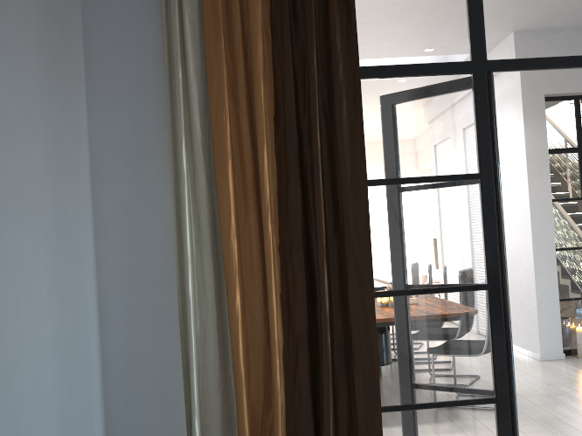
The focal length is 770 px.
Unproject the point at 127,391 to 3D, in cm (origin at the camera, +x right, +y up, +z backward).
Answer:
(-69, -73, -326)

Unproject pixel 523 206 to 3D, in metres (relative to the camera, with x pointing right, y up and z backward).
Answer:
(2.42, 0.12, -7.98)

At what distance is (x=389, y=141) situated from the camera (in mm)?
3563

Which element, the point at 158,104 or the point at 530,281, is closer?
the point at 158,104

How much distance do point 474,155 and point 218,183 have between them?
1215 mm

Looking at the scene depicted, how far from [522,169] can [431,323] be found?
486 cm

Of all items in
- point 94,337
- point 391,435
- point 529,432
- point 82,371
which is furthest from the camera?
point 529,432

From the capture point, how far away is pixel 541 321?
7.77m

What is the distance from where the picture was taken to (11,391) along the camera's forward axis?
212cm

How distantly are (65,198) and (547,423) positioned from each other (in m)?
3.88

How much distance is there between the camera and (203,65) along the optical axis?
328 centimetres

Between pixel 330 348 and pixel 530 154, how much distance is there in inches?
210

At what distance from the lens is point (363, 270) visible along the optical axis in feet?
10.3

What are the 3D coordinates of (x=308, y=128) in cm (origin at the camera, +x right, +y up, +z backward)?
(7, 38, -326)

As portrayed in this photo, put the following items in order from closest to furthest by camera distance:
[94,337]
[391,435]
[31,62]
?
1. [31,62]
2. [94,337]
3. [391,435]

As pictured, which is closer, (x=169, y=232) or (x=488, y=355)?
(x=169, y=232)

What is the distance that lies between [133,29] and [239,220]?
937mm

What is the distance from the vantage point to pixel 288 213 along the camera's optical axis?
10.6ft

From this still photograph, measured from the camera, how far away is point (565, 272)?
26.2 feet

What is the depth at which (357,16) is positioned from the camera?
11.7ft

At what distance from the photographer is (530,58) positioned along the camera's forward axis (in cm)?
359

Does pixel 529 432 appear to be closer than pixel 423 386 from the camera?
No

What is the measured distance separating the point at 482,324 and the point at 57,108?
2.08m
